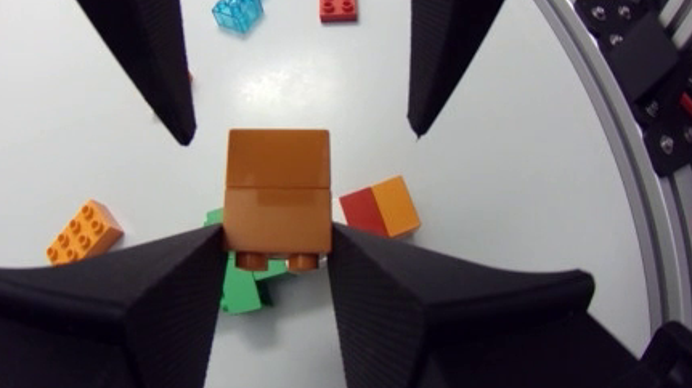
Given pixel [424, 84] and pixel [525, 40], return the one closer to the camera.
pixel [424, 84]
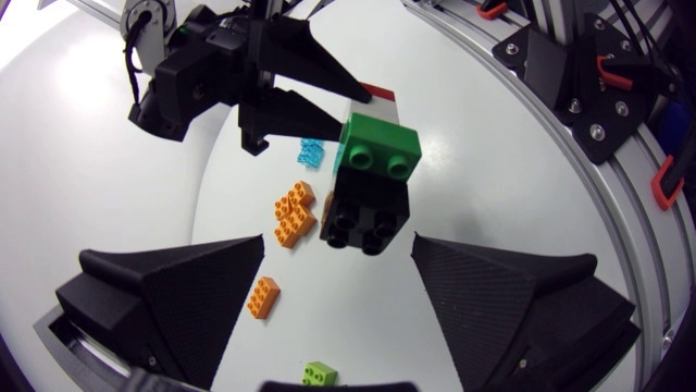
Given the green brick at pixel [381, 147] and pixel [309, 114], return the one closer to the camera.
the green brick at pixel [381, 147]
